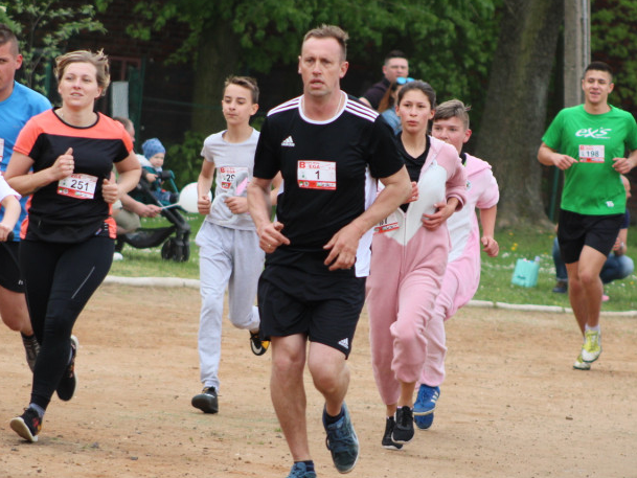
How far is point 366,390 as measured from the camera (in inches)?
809

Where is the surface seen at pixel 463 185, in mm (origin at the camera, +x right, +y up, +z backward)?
(878, 322, -16479)

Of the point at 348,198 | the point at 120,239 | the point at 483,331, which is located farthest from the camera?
the point at 120,239

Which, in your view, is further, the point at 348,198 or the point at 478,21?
the point at 478,21

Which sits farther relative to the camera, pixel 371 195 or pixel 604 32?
pixel 604 32

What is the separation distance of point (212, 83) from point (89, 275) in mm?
38642

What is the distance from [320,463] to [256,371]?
21.3 feet

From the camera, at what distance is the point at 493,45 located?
58.4 metres

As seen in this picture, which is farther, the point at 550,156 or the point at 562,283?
the point at 562,283

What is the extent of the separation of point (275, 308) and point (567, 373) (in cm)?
1028

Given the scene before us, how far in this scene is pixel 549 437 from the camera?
17.6 meters

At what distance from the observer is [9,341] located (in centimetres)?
2241

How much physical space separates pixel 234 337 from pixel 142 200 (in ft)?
27.3

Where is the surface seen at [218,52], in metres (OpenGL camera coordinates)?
(-1.94, 3.59, -52.62)

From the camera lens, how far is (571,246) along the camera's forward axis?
22978 mm

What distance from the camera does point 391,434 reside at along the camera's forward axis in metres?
16.1

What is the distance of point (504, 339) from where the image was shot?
26513 millimetres

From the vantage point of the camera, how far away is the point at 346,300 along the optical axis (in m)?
13.0

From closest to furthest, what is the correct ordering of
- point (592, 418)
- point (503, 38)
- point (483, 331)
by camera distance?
point (592, 418)
point (483, 331)
point (503, 38)

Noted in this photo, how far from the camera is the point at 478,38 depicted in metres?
55.5

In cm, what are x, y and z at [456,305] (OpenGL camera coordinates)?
(87, -42, -1724)

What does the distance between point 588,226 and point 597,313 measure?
2.44ft

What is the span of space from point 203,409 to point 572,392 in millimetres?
4679
